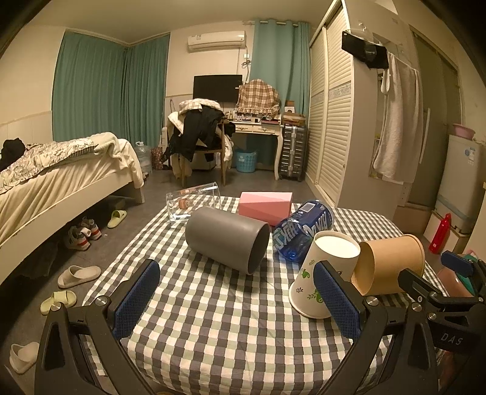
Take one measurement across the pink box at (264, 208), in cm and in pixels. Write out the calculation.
Real size ≈ 9.9 cm
Edges: (237, 208), (290, 209)
Apparent size = √((290 − 237)² + (209 − 208)²) = 53 px
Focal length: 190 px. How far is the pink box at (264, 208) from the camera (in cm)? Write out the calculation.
Distance = focal length × real size ÷ apparent size = 190 × 9.9 ÷ 53 = 35.5 cm
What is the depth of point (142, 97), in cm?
261.6
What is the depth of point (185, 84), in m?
2.415
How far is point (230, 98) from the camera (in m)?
2.381
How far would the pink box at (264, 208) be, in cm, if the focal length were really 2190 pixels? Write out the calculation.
Distance = focal length × real size ÷ apparent size = 2190 × 9.9 ÷ 53 = 409.1 cm
